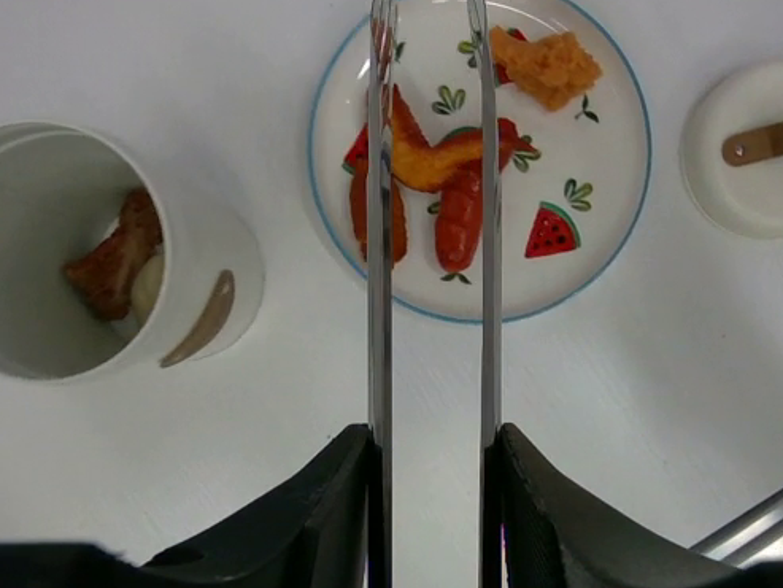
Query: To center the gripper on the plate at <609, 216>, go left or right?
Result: right
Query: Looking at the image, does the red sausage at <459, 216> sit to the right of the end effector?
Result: Yep.
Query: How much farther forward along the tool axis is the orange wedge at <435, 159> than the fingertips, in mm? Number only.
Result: 228
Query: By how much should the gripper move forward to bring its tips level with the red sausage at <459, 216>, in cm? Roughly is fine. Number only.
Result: 21
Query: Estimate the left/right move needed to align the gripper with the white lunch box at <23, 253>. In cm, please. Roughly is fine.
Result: 20 left
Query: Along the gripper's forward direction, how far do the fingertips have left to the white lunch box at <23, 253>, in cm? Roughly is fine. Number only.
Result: 15
